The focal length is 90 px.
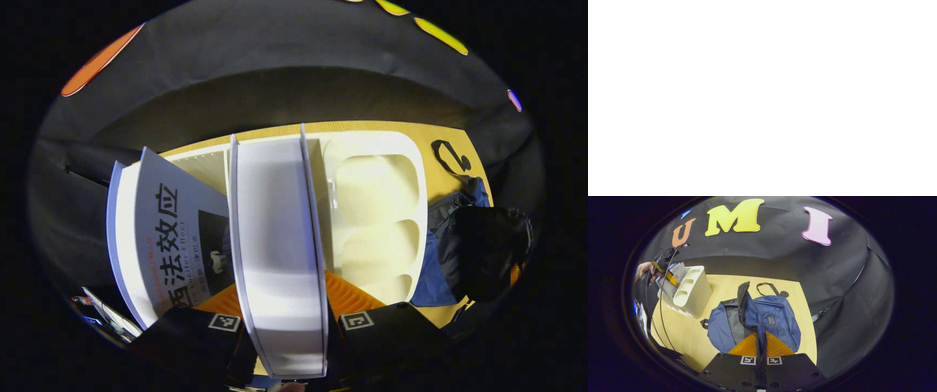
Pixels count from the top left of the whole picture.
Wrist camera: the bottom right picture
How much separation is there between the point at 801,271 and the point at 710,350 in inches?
27.55

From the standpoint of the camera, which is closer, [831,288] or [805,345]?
[805,345]

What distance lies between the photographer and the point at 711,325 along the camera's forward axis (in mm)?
338

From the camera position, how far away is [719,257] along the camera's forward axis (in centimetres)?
45.2

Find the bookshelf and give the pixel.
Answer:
(693, 294)

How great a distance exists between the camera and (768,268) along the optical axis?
521 millimetres

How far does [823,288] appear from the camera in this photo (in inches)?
20.89

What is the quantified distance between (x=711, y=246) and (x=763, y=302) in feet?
1.65

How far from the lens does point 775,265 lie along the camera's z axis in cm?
48.7

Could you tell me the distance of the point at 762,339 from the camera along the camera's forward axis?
11.7 centimetres

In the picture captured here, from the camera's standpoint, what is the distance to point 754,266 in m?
0.51

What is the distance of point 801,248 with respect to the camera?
347 millimetres

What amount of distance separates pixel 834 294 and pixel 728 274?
0.82 metres

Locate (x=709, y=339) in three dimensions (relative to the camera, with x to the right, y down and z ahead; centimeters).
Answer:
(-21.8, 17.8, 30.7)

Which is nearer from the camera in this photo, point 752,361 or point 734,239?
point 752,361

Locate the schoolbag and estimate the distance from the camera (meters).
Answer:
[776, 318], 0.380 meters

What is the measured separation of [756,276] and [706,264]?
0.39 metres

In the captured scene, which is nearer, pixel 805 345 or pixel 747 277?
pixel 805 345

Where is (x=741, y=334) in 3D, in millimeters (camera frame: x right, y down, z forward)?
(-74, 139, 317)
